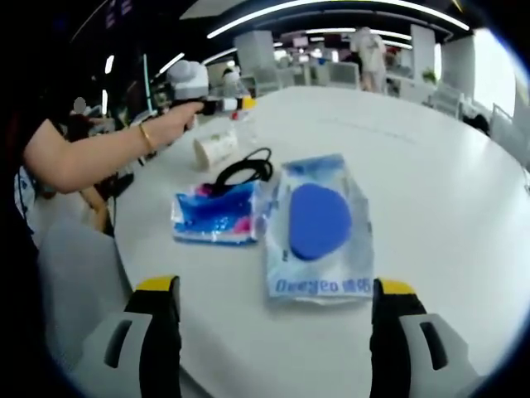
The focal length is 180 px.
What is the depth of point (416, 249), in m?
0.152
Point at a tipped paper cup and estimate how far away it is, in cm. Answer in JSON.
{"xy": [215, 149], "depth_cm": 32.7}
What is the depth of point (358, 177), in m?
0.257
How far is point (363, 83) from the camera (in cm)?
173.6
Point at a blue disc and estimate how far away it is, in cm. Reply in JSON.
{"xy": [319, 228], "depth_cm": 19.1}
